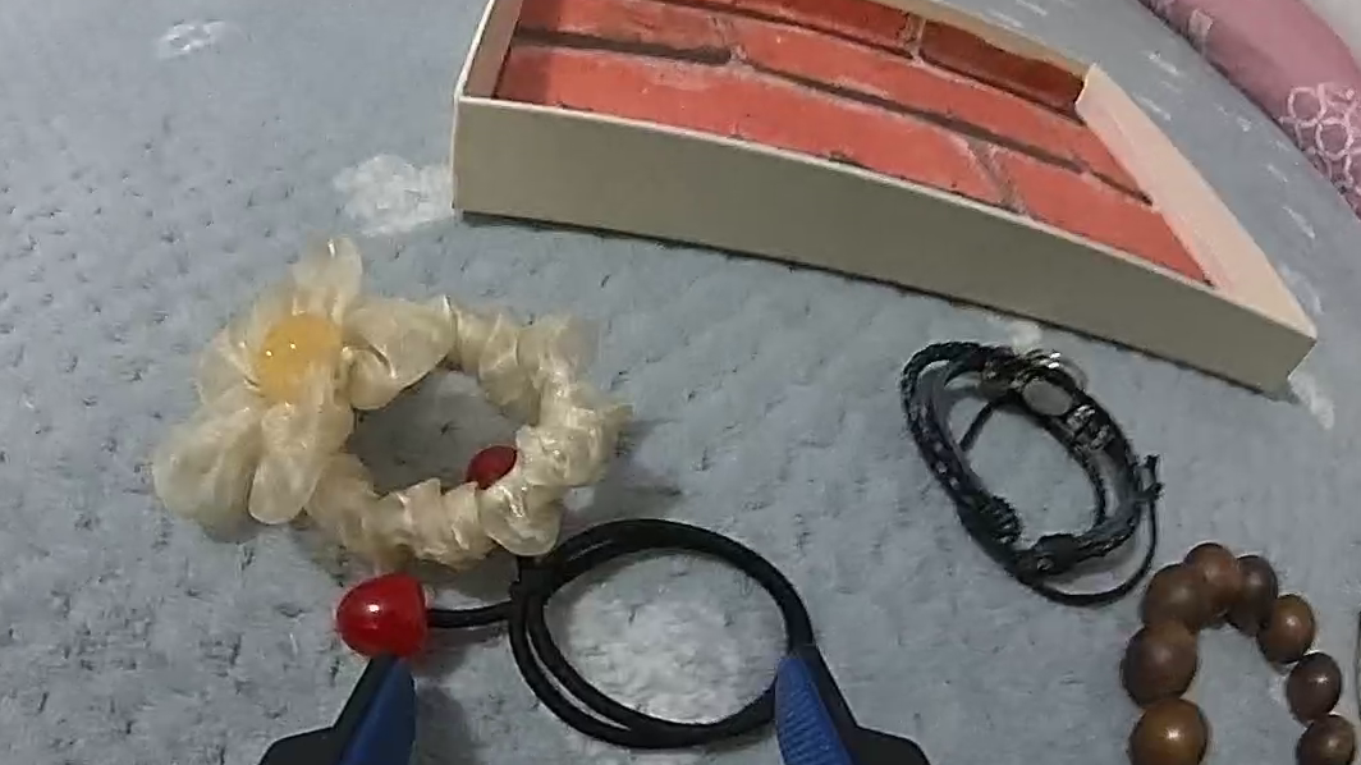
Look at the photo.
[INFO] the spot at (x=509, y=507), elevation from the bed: 0.6 inches
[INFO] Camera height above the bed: 5.0 inches
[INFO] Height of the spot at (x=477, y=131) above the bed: 1.1 inches
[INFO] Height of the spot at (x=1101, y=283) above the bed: 0.9 inches
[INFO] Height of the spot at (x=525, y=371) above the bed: 0.8 inches
